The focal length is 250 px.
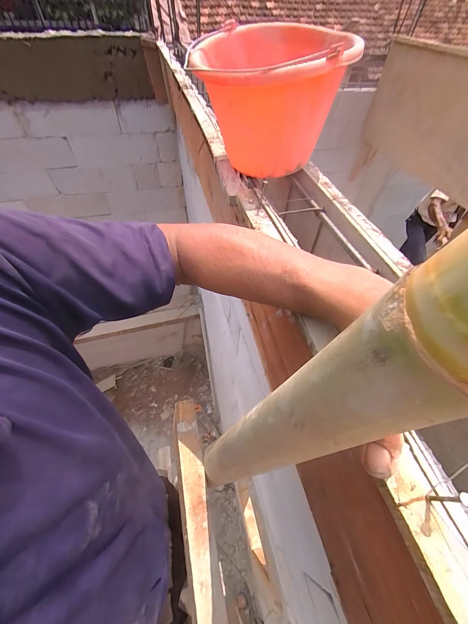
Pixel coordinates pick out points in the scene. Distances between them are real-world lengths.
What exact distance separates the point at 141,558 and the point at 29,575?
202mm

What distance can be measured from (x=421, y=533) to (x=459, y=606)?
0.100 ft

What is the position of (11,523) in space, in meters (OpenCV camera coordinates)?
(-0.128, 0.122, 0.142)

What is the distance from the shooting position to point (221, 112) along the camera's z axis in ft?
1.261

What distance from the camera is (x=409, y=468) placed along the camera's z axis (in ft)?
0.578

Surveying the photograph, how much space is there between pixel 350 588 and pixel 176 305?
2.504 m

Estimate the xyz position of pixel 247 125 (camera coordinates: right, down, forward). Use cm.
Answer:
(2.2, -28.8, 38.2)

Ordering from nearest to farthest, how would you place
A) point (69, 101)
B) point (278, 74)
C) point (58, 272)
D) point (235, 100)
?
point (58, 272)
point (278, 74)
point (235, 100)
point (69, 101)

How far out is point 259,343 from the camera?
0.532 meters

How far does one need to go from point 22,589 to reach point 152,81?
224.9 centimetres

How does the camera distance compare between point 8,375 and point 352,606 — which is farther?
point 352,606

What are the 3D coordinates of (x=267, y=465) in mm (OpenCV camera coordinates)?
(33, 150, 243)

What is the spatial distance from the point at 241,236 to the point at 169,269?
0.298ft

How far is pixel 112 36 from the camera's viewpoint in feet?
4.548

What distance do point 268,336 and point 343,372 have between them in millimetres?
334

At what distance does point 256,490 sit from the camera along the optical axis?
117.4 cm

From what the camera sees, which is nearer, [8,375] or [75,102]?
[8,375]

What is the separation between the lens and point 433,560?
14.9 cm

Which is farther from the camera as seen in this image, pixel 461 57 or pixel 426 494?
pixel 461 57

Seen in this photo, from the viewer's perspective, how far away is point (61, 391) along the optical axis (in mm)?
197

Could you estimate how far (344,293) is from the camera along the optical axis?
0.669ft

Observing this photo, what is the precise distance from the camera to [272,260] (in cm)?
24.5

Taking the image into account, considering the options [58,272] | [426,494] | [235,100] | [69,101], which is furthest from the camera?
[69,101]
